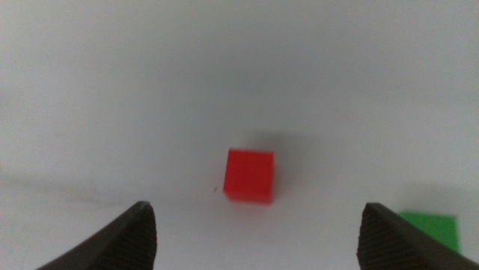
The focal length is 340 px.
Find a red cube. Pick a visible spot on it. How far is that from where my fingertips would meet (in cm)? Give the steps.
Where the fingertips would meet: pixel (255, 228), depth ≈ 11.9 cm
Red cube: pixel (248, 178), depth ≈ 36.1 cm
Forward = object depth − fingertip depth = 36.1 − 11.9 = 24.2 cm
Right of the fingertips ≈ 0.8 cm
Down from the fingertips ≈ 1.3 cm
Total distance = √(forward² + right² + down²) = √(24.2² + 0.8² + 1.3²) = 24.2 cm
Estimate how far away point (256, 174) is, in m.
0.362
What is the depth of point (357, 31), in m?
0.488
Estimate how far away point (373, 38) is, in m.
0.480
